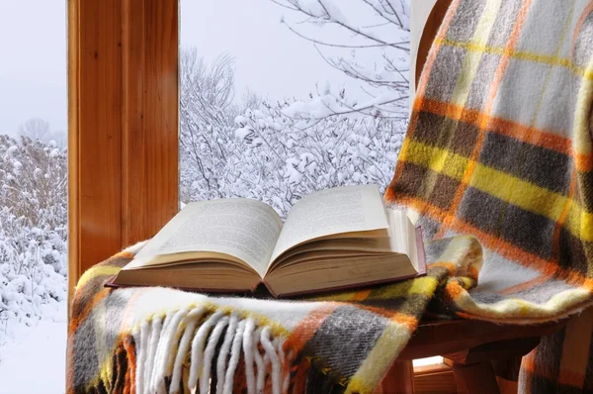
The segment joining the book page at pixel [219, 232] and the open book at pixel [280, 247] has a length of 0.066 metres.
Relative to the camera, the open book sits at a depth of 0.947 metres.
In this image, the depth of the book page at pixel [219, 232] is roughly 0.981 metres.
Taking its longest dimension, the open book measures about 0.261 metres.
